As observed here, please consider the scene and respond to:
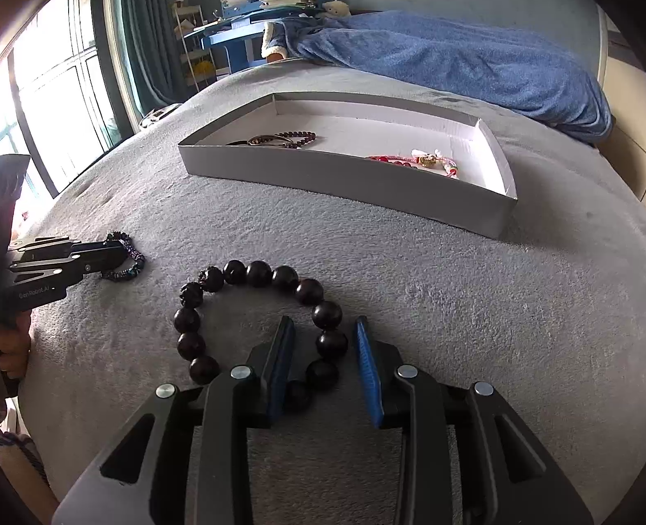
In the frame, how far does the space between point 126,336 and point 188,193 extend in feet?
0.47

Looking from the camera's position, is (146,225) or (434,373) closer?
(434,373)

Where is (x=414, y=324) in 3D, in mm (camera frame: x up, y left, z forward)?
(-31, -45, 117)

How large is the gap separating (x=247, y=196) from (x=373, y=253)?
11.1 cm

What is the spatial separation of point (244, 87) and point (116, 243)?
56.7cm

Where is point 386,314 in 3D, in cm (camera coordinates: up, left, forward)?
(-2.6, -3.2, 12.1)

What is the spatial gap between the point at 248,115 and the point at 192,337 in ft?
0.96

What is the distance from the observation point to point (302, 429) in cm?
8.6

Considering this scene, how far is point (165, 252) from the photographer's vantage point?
6.19 inches

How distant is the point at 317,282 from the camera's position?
0.415 ft

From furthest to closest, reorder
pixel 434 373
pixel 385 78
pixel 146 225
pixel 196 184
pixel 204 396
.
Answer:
pixel 385 78
pixel 196 184
pixel 146 225
pixel 434 373
pixel 204 396

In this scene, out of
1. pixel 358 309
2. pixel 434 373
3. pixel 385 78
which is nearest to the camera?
pixel 434 373

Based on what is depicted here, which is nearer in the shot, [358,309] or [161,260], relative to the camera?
[358,309]

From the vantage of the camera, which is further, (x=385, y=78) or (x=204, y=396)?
(x=385, y=78)

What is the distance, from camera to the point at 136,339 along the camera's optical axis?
112 millimetres

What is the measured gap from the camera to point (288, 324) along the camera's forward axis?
0.11m

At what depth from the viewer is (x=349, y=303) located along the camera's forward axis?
0.13 metres

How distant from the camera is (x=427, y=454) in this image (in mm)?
43

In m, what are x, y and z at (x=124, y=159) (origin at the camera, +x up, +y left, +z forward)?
(0.170, 0.324, 0.294)

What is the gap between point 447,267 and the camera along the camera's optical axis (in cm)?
13.8

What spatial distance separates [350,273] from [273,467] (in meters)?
0.10

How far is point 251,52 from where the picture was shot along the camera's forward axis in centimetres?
141.5

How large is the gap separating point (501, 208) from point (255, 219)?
16.7 cm
